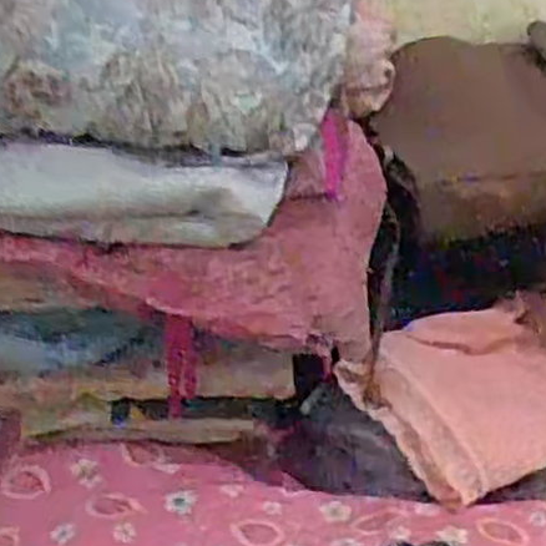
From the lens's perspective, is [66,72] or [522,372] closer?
[66,72]

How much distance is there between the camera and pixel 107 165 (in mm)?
549

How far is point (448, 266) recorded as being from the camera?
643 mm

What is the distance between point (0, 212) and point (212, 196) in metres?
0.12

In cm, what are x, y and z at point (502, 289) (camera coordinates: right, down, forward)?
(15.5, 1.1, 64.9)

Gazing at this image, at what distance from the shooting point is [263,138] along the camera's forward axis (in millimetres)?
542

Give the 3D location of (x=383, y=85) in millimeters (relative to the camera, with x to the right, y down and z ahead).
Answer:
(72, -121, 637)

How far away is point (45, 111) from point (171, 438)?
0.22 meters

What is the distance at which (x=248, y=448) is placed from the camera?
0.61 meters

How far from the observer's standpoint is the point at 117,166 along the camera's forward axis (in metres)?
0.55

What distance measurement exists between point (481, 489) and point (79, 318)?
0.26 metres

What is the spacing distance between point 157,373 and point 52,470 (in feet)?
0.32

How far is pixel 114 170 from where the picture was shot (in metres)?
0.55

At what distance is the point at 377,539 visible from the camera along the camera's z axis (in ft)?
1.78

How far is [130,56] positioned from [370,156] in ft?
0.54

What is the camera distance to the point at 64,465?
61.5 cm

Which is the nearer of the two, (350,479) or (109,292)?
(109,292)

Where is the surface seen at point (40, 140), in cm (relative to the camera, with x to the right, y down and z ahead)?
(-12.9, -7.3, 55.1)

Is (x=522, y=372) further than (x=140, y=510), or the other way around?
(x=522, y=372)

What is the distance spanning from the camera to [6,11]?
0.54 m

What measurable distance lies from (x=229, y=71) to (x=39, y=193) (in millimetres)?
125
